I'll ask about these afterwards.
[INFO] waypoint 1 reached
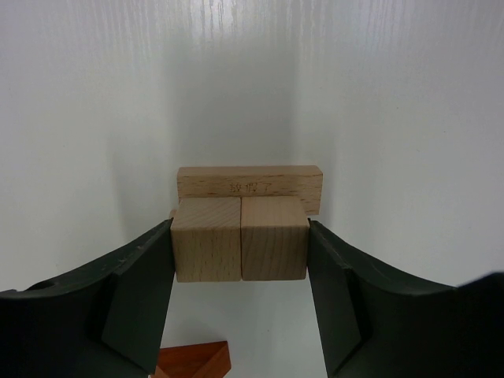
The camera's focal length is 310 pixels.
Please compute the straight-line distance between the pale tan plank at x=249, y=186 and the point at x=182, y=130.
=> Close to 1.7 inches.
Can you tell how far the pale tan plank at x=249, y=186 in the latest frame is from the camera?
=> The camera is 6.2 inches from the pale tan plank at x=249, y=186 in the latest frame.
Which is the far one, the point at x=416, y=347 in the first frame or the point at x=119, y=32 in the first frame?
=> The point at x=119, y=32 in the first frame sits farther back.
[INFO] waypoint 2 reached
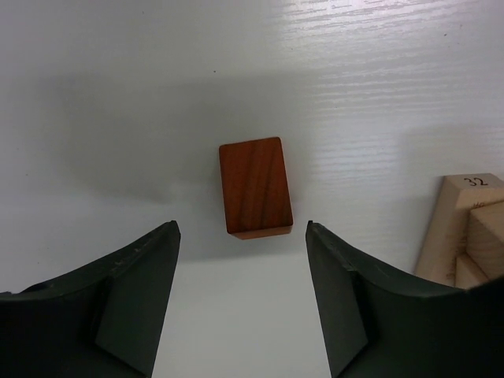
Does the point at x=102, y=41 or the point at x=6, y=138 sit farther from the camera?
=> The point at x=6, y=138.
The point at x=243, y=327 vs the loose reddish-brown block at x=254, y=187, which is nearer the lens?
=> That's the loose reddish-brown block at x=254, y=187.
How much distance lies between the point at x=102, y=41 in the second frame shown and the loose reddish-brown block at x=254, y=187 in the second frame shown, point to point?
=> Roughly 3.3 inches.
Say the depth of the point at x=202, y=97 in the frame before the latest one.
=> I'd estimate 5.9 inches.
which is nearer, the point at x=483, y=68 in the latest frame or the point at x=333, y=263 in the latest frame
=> the point at x=333, y=263 in the latest frame
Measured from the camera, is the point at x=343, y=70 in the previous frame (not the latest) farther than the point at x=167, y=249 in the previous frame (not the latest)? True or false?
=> True
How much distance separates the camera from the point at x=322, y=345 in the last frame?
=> Around 9.1 inches.
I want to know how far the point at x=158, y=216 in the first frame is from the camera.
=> Estimated at 6.8 inches.
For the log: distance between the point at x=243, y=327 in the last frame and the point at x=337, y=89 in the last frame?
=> ~6.7 inches
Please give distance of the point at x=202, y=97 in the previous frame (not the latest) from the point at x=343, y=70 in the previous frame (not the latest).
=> Close to 2.8 inches.
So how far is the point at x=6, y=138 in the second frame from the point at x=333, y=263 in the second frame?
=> Best guess: 6.0 inches.
